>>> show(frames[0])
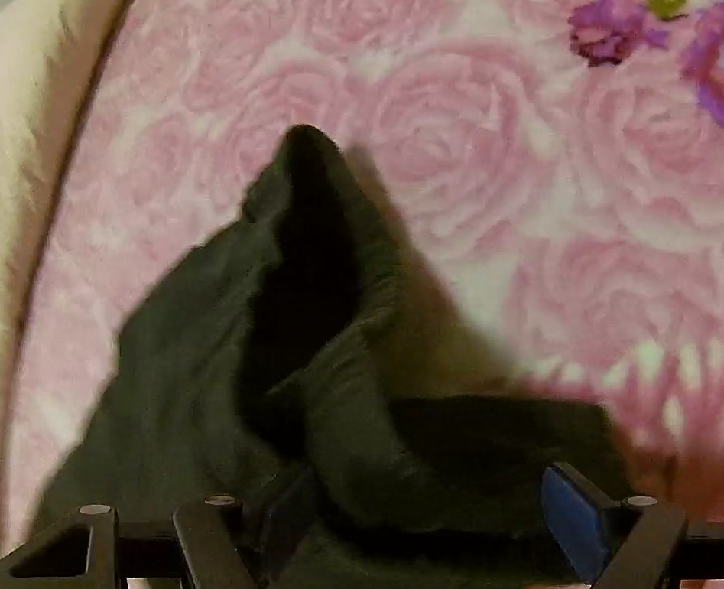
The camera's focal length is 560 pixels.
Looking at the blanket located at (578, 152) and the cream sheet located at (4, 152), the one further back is the cream sheet.
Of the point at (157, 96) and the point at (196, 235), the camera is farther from the point at (157, 96).
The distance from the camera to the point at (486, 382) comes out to 275 mm.
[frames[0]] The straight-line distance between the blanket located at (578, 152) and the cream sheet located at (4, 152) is 663 mm.
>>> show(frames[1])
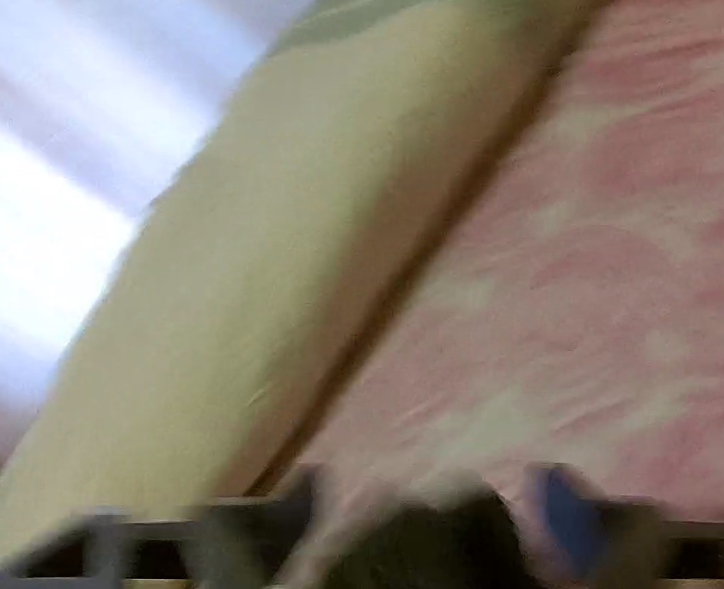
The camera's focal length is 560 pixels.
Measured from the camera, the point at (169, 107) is 1470 mm away.
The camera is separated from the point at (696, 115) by 317 mm.
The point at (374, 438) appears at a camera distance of 399 mm.
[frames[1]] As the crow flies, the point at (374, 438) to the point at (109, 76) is 1398 mm.
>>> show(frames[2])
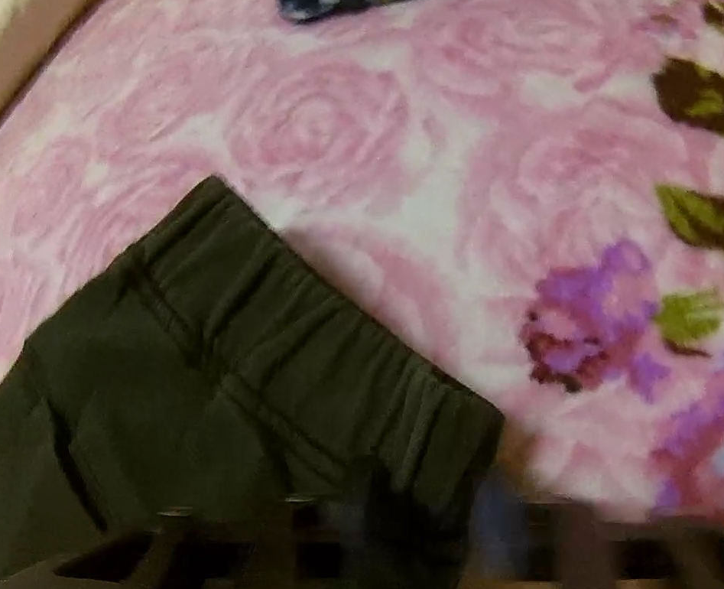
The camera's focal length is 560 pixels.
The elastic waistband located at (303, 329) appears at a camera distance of 172 mm.
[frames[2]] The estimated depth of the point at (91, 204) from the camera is 357 mm.
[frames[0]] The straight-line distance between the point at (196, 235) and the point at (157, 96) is 201 mm.
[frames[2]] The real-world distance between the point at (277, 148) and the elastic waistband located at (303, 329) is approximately 154 mm.
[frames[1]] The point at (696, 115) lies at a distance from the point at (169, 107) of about 1435 mm.
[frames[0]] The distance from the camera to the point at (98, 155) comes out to 606 mm.
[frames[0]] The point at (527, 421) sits 234 mm from the camera.
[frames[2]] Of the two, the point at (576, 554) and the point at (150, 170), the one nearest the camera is the point at (576, 554).
